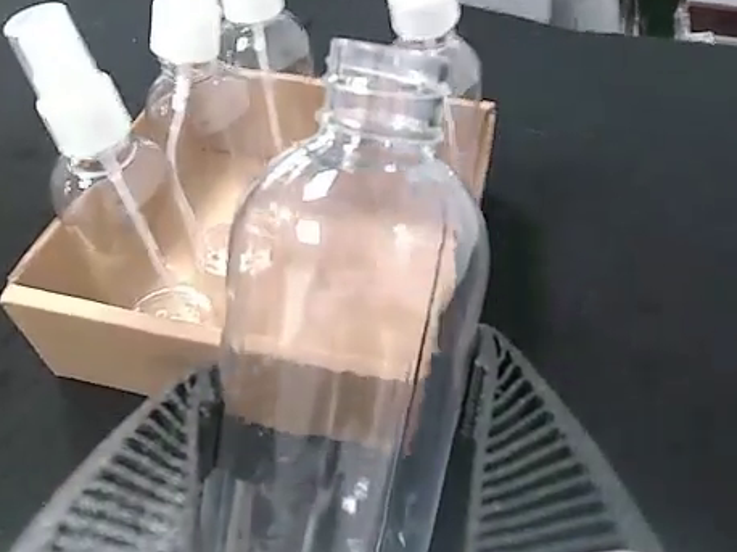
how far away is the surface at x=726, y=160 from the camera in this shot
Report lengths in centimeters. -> 34.1
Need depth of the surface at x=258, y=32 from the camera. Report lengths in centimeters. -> 28.1
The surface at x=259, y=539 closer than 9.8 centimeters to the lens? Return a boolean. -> False
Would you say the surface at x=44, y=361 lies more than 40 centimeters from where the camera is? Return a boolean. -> False
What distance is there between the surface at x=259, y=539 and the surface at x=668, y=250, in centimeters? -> 24.1
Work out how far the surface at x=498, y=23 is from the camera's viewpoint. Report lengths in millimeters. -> 423
